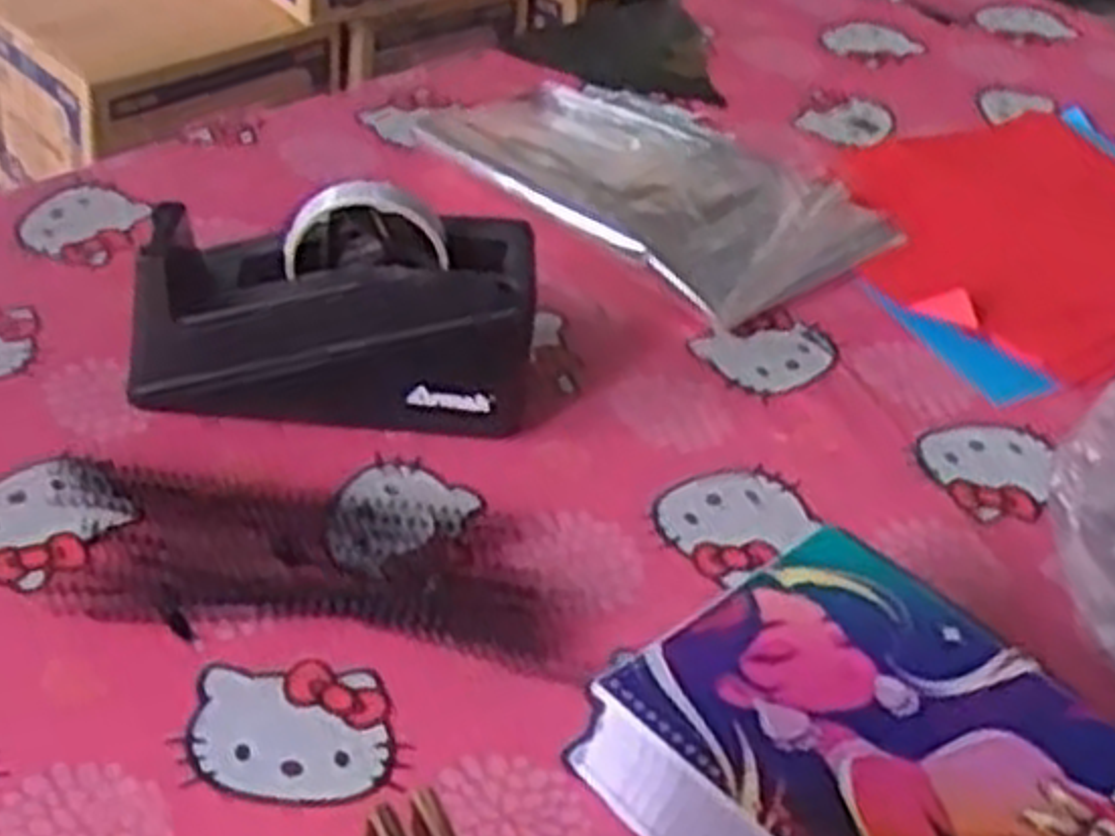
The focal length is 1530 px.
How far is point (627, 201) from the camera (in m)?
0.984
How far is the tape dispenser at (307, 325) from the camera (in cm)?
77.4
